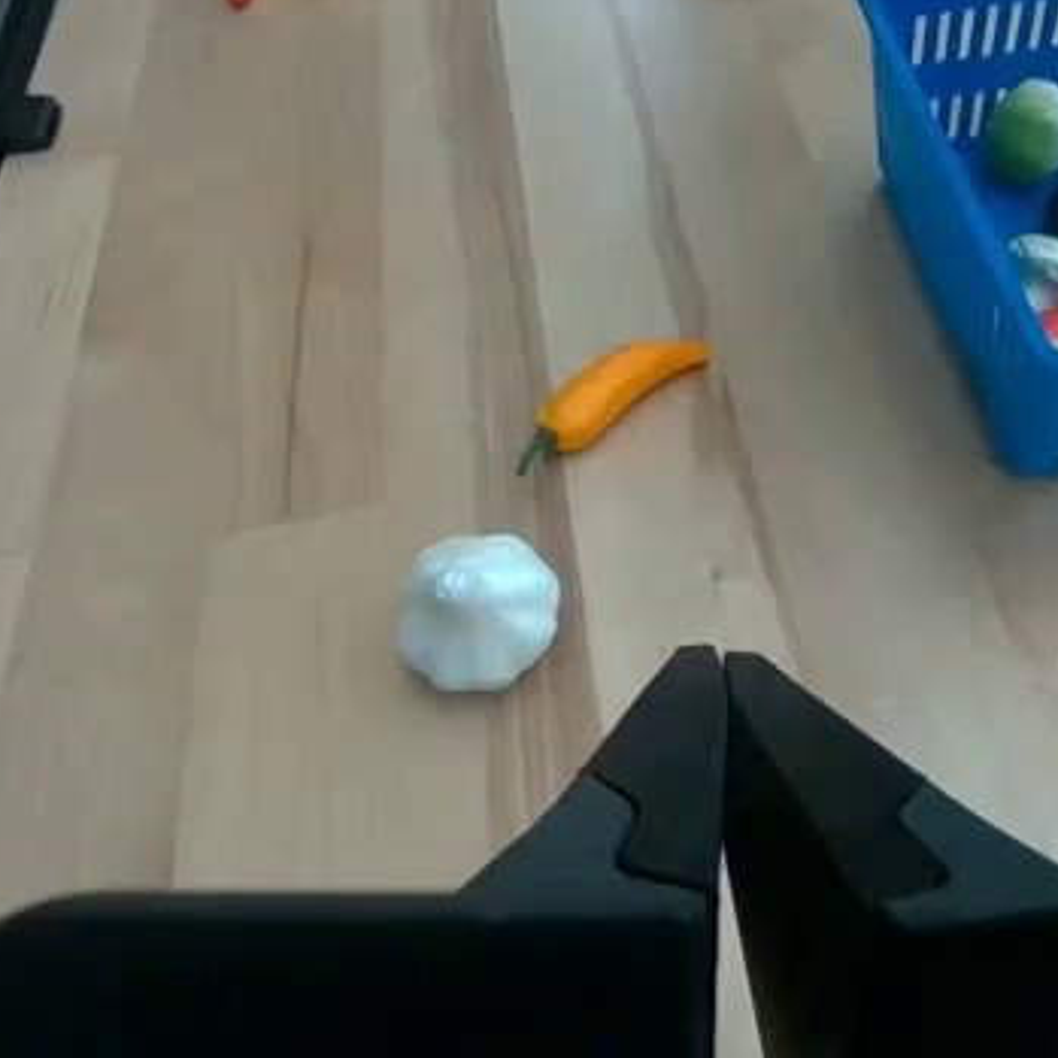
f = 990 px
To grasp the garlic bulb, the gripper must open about 33 mm.
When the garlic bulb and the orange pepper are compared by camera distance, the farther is the orange pepper.
